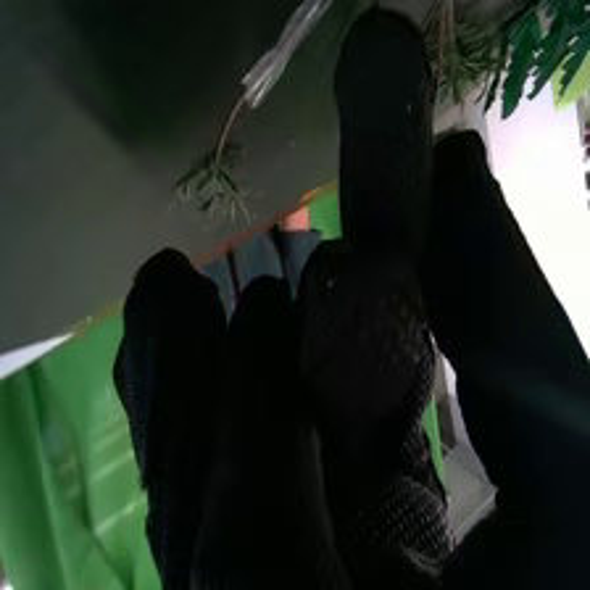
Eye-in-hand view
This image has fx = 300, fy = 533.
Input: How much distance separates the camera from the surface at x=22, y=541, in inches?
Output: approx. 43.8 inches
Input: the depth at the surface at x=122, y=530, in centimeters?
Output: approx. 121.8 centimeters
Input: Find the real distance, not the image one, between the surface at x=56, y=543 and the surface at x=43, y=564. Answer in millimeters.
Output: approx. 56 millimeters
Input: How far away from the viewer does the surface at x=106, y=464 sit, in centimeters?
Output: approx. 120.1 centimeters
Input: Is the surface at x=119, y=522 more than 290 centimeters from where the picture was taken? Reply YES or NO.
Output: NO
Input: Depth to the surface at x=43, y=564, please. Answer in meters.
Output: approx. 1.134 meters
